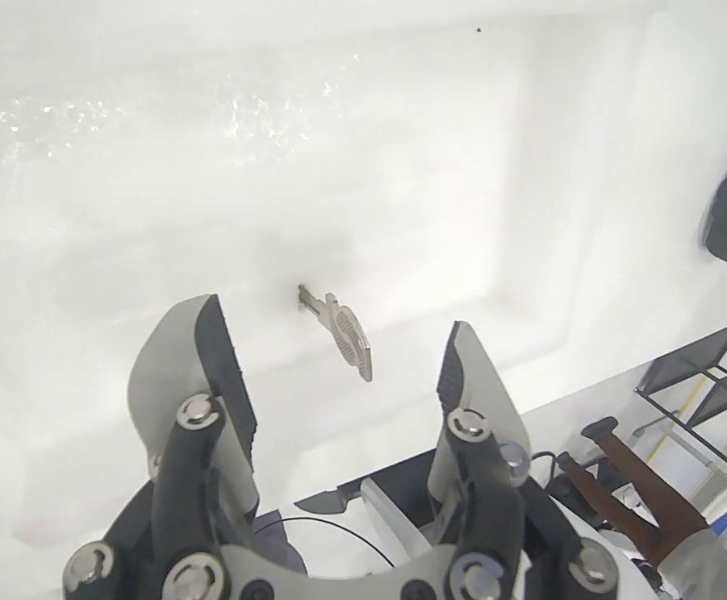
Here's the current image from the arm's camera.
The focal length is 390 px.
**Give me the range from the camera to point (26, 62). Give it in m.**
0.096 m

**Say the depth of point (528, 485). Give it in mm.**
87 mm

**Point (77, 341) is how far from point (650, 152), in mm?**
302 mm

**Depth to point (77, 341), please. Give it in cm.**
13.0 cm

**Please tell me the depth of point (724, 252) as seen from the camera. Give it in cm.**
29.7 cm

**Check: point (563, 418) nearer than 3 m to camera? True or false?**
true

